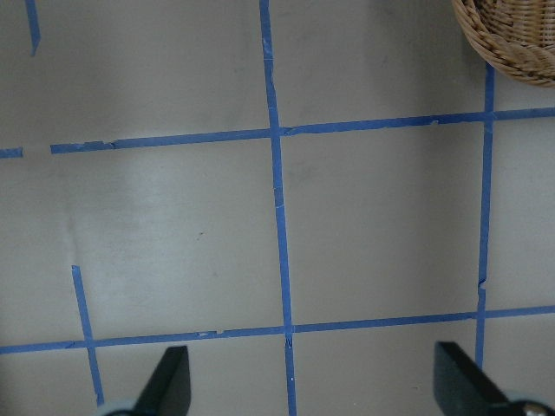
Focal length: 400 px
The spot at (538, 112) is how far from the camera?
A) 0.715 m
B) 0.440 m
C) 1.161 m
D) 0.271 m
B) 0.440 m
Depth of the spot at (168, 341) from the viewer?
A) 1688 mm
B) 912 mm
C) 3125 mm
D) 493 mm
D) 493 mm
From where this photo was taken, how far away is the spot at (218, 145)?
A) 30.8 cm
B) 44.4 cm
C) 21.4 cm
B) 44.4 cm
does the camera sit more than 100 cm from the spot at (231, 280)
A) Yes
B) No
B) No
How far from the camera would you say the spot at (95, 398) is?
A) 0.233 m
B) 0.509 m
B) 0.509 m
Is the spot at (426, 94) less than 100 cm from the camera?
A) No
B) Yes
B) Yes
